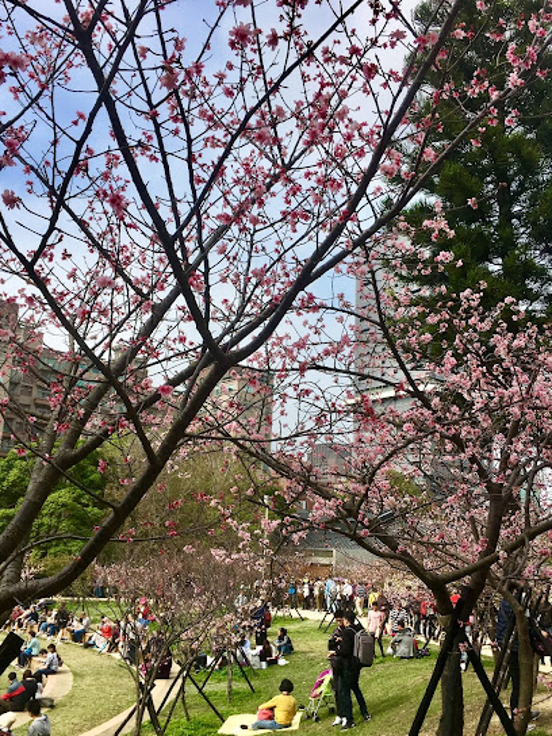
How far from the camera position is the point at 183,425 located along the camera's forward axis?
321 cm

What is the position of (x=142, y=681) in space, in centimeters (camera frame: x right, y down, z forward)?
(-177, 416, 894)

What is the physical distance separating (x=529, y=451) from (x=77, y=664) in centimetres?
1292

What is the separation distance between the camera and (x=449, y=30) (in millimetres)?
3125

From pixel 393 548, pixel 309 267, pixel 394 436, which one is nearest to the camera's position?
pixel 309 267

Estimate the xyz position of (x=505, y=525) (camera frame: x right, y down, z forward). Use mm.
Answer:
(3170, 2182, 9435)

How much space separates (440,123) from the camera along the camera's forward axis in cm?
393

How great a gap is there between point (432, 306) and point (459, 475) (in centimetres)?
406

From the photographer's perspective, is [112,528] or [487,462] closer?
[112,528]

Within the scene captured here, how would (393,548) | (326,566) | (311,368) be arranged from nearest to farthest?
(393,548) → (311,368) → (326,566)

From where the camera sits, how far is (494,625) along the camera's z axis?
37.2 feet

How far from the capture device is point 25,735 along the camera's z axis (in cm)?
979

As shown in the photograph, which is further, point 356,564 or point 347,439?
point 356,564

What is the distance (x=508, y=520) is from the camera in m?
9.44

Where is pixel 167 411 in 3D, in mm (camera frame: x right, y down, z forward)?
(-978, 396, 6087)

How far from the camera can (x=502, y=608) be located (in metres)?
9.41

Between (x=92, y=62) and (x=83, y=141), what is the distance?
0.97 feet

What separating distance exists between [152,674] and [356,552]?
34.1m

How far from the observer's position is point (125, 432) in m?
4.94

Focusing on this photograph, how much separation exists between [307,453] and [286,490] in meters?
0.77

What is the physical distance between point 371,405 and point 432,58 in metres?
3.06

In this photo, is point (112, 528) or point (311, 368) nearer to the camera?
point (112, 528)

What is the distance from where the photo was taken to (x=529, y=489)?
546 cm
